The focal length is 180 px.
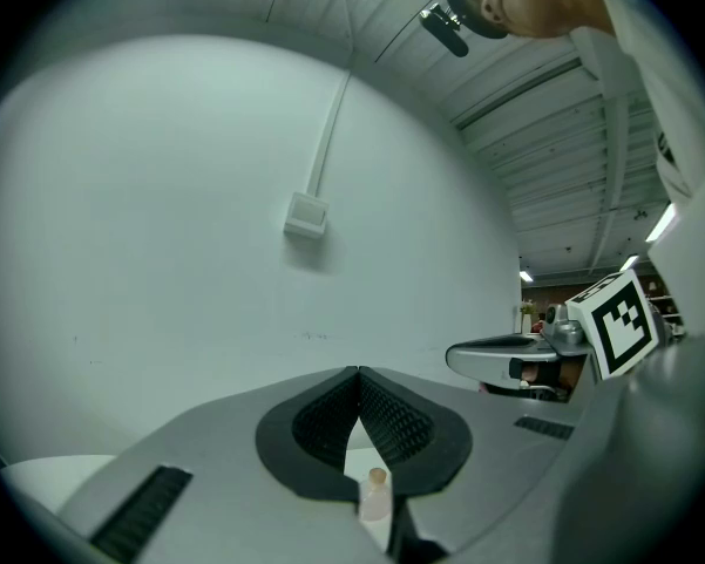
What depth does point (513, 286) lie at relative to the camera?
1.162 m

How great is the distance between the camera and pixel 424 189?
64.0cm

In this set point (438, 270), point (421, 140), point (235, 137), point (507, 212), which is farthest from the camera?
point (507, 212)

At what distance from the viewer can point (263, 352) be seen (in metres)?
0.335

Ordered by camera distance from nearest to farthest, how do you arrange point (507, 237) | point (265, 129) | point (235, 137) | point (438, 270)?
point (235, 137)
point (265, 129)
point (438, 270)
point (507, 237)

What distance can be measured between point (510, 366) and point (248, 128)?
0.671m

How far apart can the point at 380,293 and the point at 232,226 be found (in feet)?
1.301

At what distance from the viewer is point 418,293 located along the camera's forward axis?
0.562 meters

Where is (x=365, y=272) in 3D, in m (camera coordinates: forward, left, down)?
(0.469, -0.034, -0.025)

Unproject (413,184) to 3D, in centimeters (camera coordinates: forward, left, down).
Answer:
(61.2, -23.5, -37.7)

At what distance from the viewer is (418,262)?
57.5cm

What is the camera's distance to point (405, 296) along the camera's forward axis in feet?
1.743

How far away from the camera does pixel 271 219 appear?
36.4 cm

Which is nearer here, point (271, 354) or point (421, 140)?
point (271, 354)

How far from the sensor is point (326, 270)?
418mm

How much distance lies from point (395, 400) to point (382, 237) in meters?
0.482

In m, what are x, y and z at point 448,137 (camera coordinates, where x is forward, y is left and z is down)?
(0.881, -0.631, -0.950)

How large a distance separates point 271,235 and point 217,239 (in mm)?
114

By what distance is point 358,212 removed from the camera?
0.476 meters

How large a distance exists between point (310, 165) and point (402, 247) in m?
0.364

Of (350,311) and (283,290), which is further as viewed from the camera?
(350,311)

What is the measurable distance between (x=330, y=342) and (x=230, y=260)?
28.4cm
